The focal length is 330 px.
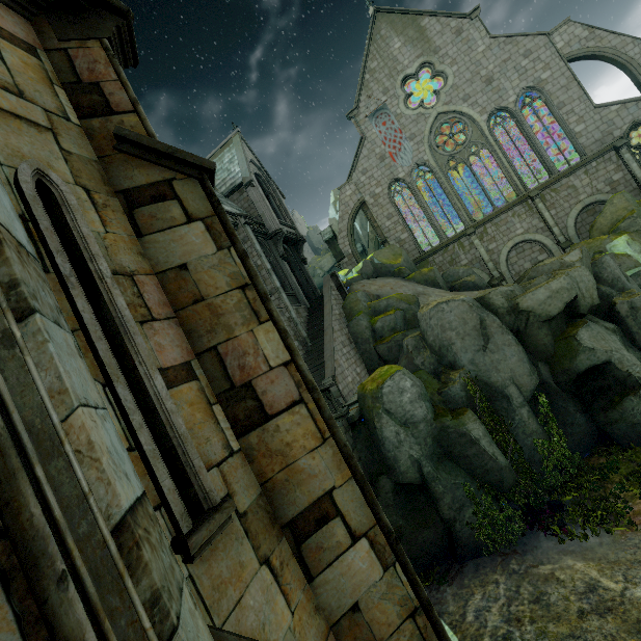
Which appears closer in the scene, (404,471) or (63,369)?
(63,369)

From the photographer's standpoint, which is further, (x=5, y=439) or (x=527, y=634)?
(x=527, y=634)

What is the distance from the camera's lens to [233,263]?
358cm

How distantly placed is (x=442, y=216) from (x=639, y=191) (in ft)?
143

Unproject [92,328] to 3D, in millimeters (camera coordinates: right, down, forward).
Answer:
(-1635, 61, 2380)

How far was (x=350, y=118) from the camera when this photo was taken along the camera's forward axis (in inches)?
1185

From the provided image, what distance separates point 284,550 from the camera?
2.94m

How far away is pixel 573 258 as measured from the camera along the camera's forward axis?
51.2 feet

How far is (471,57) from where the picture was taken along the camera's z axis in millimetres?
26184

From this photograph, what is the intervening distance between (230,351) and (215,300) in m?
0.55

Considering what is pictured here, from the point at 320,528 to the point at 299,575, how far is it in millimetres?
402

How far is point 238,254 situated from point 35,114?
212cm

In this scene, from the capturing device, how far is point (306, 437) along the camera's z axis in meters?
3.34

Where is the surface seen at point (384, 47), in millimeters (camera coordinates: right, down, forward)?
(5428, -23049, 28283)

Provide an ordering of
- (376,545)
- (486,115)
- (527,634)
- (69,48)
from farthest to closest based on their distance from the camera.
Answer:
(486,115) > (527,634) > (69,48) > (376,545)

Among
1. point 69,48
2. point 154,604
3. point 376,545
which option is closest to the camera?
point 154,604

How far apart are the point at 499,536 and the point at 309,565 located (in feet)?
37.8

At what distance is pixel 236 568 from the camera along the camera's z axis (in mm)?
2476

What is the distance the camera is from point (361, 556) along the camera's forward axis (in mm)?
3198

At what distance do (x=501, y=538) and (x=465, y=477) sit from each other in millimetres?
2082

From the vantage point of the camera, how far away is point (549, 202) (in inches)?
986

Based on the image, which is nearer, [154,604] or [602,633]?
[154,604]

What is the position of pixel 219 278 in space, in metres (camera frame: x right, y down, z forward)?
(-1.06, -0.43, 3.49)
